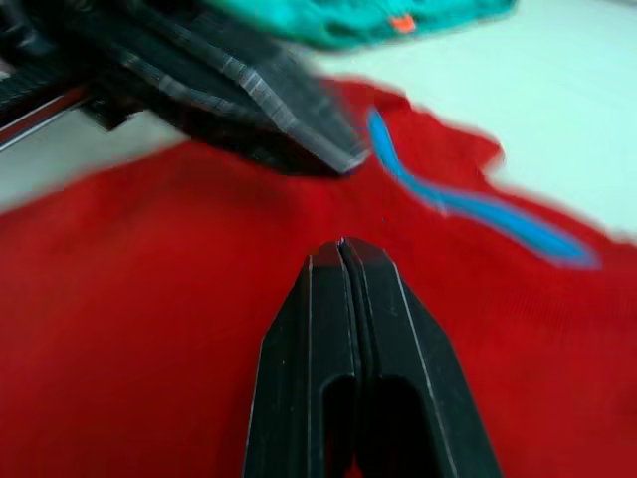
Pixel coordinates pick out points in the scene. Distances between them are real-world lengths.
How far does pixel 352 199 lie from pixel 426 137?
0.063 metres

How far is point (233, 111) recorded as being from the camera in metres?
0.098

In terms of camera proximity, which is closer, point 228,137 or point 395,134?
point 228,137

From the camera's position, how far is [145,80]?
0.102m

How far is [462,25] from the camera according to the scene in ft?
1.181

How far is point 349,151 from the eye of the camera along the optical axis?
0.102 m

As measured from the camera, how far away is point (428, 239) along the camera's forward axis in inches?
4.92

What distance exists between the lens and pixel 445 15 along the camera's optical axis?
34.7 centimetres

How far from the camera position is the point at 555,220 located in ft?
0.433

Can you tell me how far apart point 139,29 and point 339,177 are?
0.207 ft

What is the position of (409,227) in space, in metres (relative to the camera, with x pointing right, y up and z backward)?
(0.029, 0.003, -0.129)

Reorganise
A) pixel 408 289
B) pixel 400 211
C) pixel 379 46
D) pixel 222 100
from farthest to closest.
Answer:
pixel 379 46 > pixel 400 211 > pixel 222 100 > pixel 408 289

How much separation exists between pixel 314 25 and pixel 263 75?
0.703 feet

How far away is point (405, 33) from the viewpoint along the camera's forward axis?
32.0 cm

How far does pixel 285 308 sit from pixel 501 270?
0.075m

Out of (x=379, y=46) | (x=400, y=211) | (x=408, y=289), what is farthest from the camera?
(x=379, y=46)

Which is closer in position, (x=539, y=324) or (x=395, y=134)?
(x=539, y=324)

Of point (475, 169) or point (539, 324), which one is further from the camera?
point (475, 169)

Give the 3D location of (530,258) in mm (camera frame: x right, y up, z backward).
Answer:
(64, -7, -118)

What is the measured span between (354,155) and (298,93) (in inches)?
0.84

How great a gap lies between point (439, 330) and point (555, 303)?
0.063 metres

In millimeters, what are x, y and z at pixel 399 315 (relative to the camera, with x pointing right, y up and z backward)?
(13, -13, -64)

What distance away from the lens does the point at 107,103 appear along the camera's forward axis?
12.3 cm
